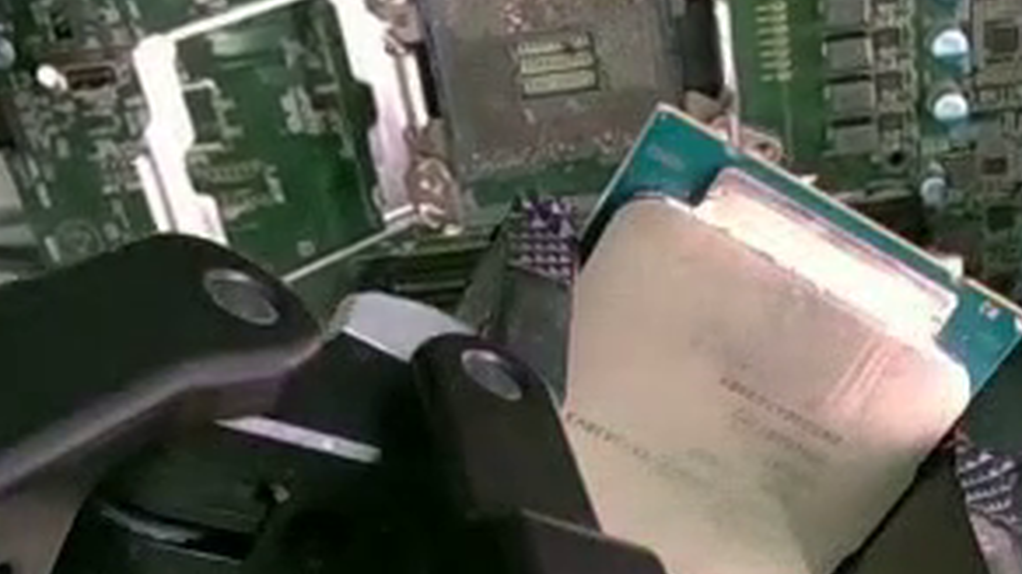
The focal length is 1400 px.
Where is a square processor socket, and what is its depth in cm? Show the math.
Position in the image: (551, 50)
Endpoints: (432, 79), (675, 45)
Size in the image = √((675 - 432)² + (79 - 45)²) = 245 px
Real size ≈ 5.8 cm
Depth = focal length · real size / size in the image = 1400 · 5.8 / 245 = 33.1 cm
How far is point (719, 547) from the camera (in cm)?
15.2
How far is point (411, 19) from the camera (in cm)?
32.4
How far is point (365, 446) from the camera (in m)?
0.107
